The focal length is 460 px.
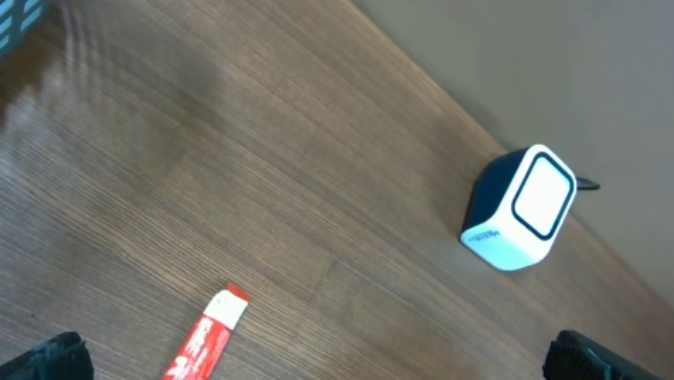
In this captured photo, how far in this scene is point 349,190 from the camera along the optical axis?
0.461 m

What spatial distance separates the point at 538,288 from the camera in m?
0.587

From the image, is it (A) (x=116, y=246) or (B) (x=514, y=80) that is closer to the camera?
(A) (x=116, y=246)

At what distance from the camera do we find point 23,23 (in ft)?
0.921

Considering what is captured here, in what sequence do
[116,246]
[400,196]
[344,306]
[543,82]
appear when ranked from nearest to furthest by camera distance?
[116,246] → [344,306] → [400,196] → [543,82]

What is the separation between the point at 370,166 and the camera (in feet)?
1.592

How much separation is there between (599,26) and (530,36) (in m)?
0.065

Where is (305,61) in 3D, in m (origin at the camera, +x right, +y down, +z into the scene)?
(-0.034, -0.132, 0.475)

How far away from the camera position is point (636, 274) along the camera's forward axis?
73.2 cm

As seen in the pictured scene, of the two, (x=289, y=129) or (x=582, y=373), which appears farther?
(x=289, y=129)

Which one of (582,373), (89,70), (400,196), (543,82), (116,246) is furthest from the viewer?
(543,82)

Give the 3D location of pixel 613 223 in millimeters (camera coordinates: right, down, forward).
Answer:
(393, 48, 664)

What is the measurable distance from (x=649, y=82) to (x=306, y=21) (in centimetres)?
36.5

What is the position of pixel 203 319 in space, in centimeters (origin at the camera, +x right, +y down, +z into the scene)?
(-10.2, 9.9, 34.5)

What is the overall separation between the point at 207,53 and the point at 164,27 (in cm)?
4.1

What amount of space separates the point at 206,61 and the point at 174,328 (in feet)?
0.755

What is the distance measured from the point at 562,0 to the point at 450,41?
12.3 cm

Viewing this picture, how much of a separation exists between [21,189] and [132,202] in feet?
0.236

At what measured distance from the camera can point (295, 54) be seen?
0.470 metres

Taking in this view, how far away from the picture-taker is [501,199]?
0.492 m

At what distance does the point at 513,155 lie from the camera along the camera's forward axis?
52.4cm

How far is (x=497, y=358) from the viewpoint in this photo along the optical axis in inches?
20.19

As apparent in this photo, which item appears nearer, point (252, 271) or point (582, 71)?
point (252, 271)
